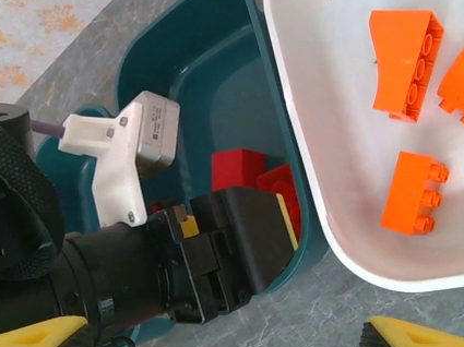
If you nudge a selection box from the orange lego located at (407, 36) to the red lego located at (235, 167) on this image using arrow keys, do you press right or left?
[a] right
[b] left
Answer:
b
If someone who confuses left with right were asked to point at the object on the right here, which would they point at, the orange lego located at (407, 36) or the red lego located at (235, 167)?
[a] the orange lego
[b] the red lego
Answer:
b
